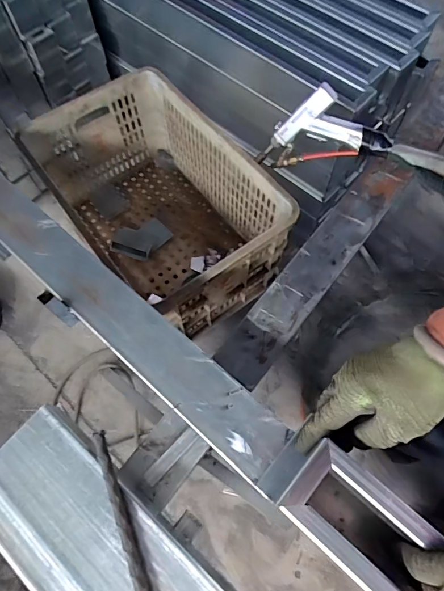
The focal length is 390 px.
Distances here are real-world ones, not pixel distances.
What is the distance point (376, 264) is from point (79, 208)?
100.8 centimetres

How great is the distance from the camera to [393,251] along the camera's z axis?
144.4cm

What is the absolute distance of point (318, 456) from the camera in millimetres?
373

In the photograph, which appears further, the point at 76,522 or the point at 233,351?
the point at 233,351

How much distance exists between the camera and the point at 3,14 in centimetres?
95.7

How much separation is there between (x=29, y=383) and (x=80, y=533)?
85.5 cm

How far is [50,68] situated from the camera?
111.9 cm

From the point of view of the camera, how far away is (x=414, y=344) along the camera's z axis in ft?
1.204

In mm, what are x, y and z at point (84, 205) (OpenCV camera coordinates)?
(-362, -238, 1035)

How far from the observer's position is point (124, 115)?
0.924 meters

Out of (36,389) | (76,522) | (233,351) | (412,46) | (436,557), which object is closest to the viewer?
(436,557)

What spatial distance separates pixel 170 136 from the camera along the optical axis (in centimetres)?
99.5

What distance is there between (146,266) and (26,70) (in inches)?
26.66

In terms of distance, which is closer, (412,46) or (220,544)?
(412,46)

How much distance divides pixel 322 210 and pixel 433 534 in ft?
2.977

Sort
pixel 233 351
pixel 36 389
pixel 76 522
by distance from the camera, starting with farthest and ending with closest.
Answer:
pixel 36 389
pixel 233 351
pixel 76 522

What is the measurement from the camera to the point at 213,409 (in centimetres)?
48.7

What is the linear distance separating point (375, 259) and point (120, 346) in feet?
3.787

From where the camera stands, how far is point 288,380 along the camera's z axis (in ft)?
3.998

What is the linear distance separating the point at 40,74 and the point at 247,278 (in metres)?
0.867

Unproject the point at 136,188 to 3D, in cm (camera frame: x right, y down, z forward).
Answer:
(-23.1, -28.9, 106.2)

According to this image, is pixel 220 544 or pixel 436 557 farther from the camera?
pixel 220 544

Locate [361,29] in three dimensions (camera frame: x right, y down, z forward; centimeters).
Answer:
(32.6, -62.2, 92.0)
